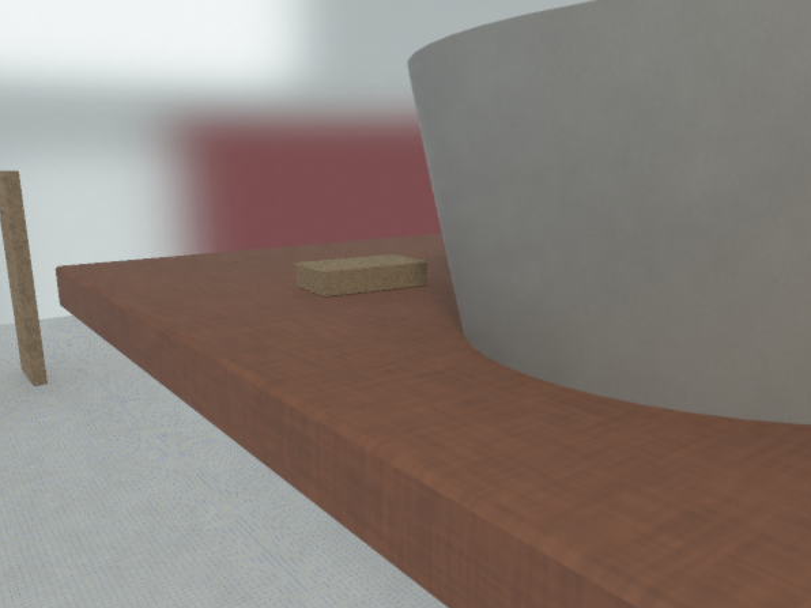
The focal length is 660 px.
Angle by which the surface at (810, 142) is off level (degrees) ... 78
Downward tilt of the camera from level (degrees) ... 12
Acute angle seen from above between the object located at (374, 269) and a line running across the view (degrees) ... 32
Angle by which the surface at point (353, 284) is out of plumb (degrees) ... 0
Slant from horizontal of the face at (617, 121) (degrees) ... 78
